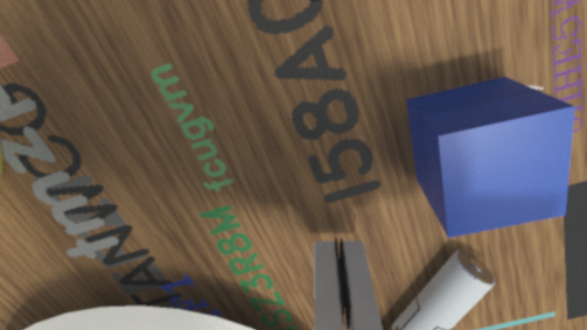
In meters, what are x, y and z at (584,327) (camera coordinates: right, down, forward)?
(0.146, 0.082, 0.160)

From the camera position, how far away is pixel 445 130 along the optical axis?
0.278ft

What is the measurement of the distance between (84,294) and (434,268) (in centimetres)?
16.0

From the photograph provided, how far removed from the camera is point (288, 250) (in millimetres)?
147

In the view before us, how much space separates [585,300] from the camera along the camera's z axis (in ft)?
0.496

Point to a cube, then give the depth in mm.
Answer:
(491, 154), 84 mm

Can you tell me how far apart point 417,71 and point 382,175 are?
0.134 ft

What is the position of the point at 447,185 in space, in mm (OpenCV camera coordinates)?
(43, 6, 89)

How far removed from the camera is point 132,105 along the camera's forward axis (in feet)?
0.397

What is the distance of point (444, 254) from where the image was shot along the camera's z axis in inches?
5.65

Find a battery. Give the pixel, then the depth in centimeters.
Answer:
(438, 308), 13.6 centimeters

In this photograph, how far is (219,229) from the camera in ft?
0.471

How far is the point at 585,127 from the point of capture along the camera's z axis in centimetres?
11.3

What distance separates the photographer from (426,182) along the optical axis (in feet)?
0.362
